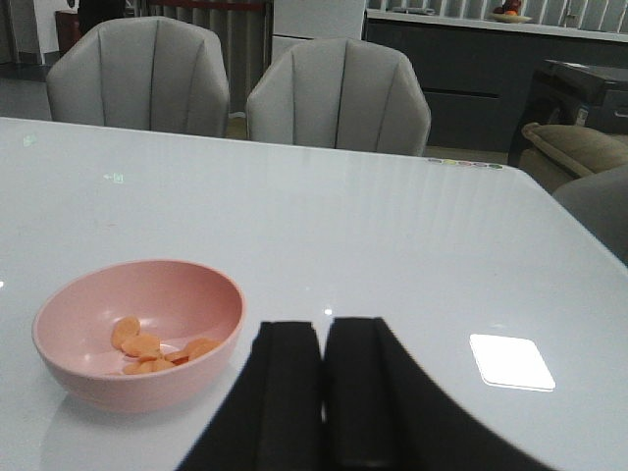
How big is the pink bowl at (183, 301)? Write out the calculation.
Physical size ~ 13.2 cm
Edges: (46, 364), (244, 303)
Apparent size = sqrt((244 - 46)**2 + (364 - 303)**2) = 207 px
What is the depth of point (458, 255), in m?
0.573
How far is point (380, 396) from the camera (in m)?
0.090
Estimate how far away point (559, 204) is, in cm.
75.5
